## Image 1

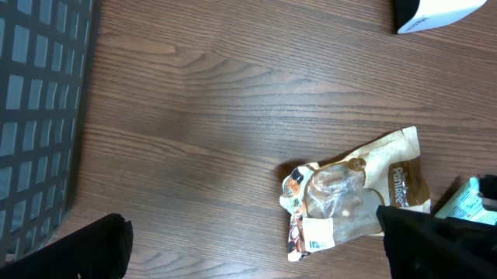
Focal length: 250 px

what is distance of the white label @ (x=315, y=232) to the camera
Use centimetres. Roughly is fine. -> About 33cm.
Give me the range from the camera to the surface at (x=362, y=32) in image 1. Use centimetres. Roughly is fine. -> About 35cm.
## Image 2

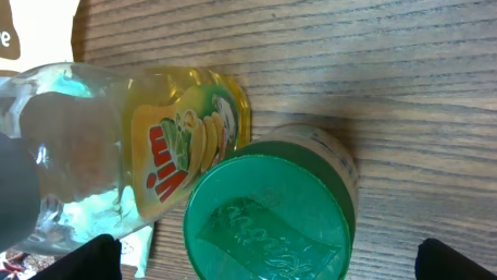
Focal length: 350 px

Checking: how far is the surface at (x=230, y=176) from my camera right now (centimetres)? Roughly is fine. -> About 13cm.
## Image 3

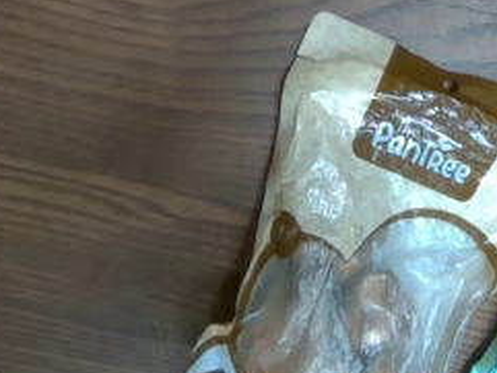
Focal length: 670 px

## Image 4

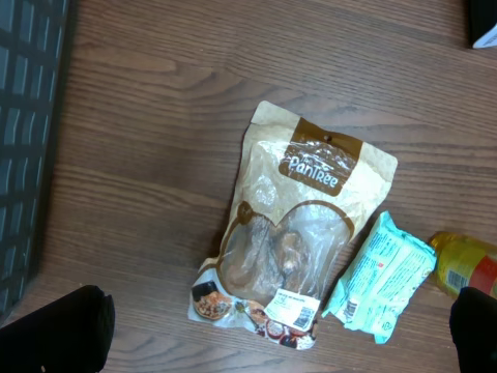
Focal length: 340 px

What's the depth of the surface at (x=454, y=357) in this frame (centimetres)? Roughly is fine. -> About 37cm.
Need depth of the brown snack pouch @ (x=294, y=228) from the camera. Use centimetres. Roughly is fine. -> About 33cm.
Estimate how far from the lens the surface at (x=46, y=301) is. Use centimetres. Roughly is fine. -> About 36cm.
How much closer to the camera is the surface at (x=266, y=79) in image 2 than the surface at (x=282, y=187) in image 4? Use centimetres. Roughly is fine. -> 12cm.
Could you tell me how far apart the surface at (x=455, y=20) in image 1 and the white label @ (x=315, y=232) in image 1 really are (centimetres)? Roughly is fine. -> About 33cm.
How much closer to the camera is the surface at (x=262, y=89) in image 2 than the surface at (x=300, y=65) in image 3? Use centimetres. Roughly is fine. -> 12cm.
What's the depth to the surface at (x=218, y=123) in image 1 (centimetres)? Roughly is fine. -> About 34cm.
